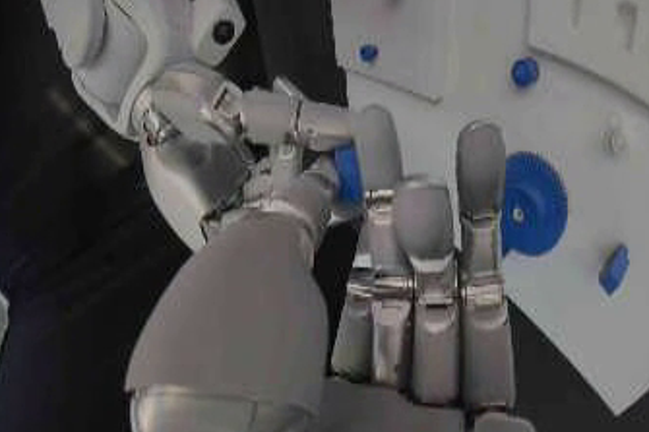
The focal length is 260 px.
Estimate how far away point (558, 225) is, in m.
0.125
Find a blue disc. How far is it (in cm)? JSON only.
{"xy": [533, 217], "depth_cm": 13.4}
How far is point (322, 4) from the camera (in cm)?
27.5
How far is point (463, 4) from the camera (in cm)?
13.6
